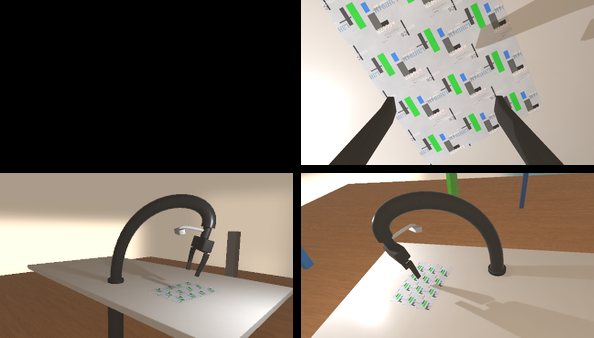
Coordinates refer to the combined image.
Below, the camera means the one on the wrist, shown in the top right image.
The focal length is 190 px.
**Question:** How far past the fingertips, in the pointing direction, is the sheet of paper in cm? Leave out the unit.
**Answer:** 9.3

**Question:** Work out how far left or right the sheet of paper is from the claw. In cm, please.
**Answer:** left: 0.8

